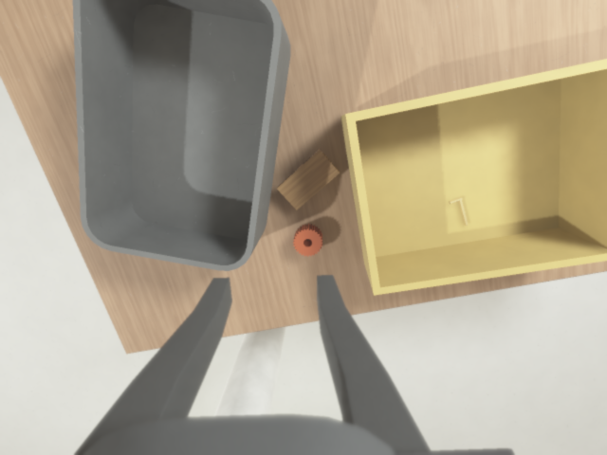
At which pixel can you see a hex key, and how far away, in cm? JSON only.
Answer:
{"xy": [461, 208], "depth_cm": 35.0}

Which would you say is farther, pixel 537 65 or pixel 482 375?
pixel 482 375

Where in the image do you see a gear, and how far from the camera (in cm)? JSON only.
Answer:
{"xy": [308, 245], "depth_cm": 36.3}

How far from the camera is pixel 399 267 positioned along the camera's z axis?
338 mm

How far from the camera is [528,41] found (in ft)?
1.007

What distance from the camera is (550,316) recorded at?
3.712 feet

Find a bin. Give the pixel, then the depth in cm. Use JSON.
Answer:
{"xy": [178, 125], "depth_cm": 34.4}

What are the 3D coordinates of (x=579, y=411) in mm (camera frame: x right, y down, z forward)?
(1030, 687, 1240)

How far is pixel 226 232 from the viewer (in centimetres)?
37.6

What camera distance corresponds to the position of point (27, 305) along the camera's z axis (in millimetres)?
1237

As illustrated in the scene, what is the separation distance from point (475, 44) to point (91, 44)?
335 millimetres

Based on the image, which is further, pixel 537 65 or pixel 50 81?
pixel 50 81

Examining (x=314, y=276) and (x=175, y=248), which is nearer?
(x=175, y=248)

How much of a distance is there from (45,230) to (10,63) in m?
1.013

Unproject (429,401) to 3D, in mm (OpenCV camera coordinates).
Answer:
(477, 661, 1265)

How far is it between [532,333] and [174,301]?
1.241m

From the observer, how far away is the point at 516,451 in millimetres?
1313

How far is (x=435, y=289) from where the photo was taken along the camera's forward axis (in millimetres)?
386

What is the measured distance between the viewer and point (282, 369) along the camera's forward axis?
1.258m

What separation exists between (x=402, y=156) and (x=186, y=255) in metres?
0.235

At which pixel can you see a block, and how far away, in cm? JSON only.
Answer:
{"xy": [308, 179], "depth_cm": 34.0}
